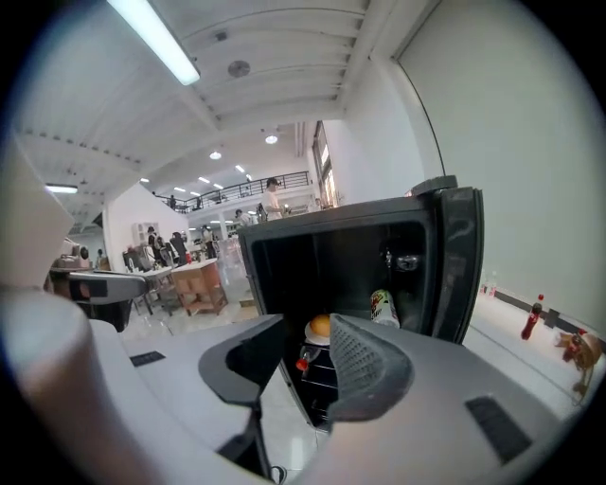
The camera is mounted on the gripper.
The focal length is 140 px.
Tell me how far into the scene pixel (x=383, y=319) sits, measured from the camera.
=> around 358 mm
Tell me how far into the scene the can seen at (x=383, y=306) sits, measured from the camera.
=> around 412 mm
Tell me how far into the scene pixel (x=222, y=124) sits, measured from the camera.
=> around 1703 mm
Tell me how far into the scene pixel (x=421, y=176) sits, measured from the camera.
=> around 906 mm
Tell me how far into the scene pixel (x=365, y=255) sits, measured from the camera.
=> around 508 mm
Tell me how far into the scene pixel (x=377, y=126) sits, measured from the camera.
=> around 1263 mm
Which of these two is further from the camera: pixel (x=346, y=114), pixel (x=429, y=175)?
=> pixel (x=346, y=114)
